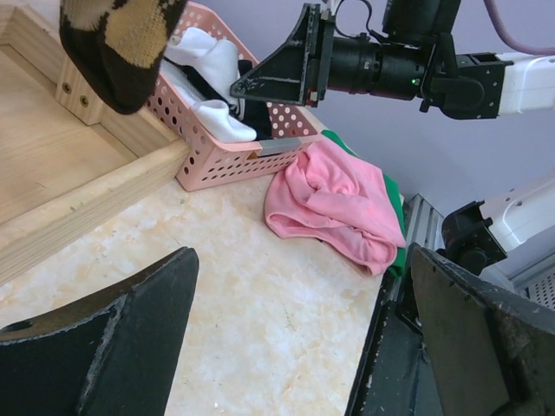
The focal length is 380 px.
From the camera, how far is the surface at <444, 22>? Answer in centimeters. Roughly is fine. 36 cm
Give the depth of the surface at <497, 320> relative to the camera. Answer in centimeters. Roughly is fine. 8 cm
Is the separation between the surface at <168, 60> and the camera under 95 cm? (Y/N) Y
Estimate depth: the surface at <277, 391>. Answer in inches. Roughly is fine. 13 in
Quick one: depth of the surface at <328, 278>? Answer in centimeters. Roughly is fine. 47 cm
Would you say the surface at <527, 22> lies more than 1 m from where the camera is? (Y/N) N
